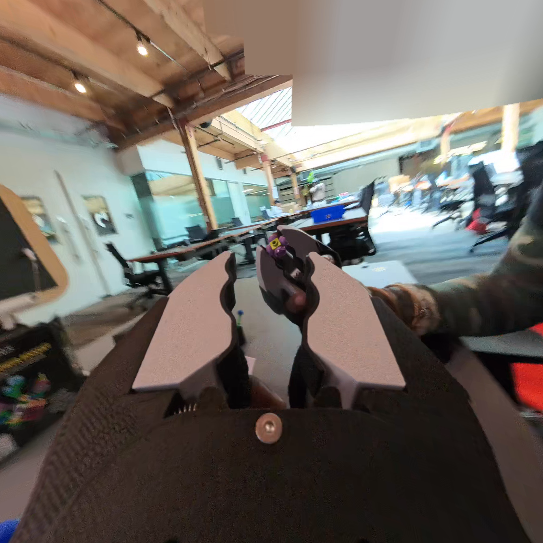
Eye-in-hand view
(1) Would you say the point at [27, 362] sits under 0.6 meters away from the camera?
Solution: Yes.
(2) What is the true 3D distance from the point at [47, 104] to the point at [424, 331]? No need to be exact.
Solution: Just about 5.5 meters.
(3) The point at [424, 331] is how far from the camera? No need to be exact.
Solution: Somewhere near 0.3 meters.
